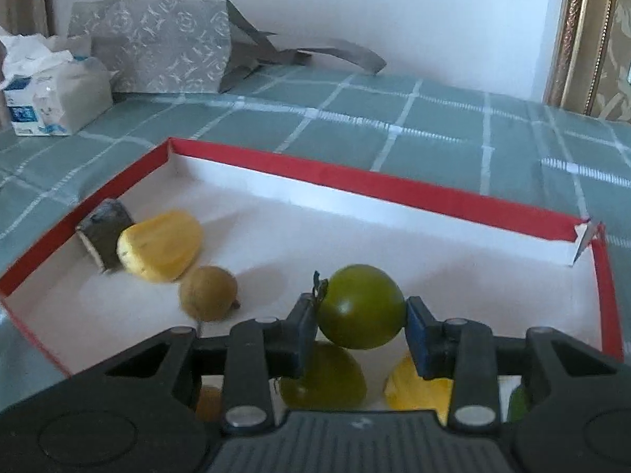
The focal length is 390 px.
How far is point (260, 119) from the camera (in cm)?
39.1
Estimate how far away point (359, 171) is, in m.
0.252
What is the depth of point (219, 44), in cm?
41.6
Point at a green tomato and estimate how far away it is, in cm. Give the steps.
Location: (361, 312)
Opposite edges: (358, 264), (363, 349)
Apparent size = sqrt((363 - 358)^2 + (349 - 264)^2) = 85 px
Real size: about 3.0 cm
Distance = focal length * real size / apparent size = 390 * 3.0 / 85 = 13.8 cm
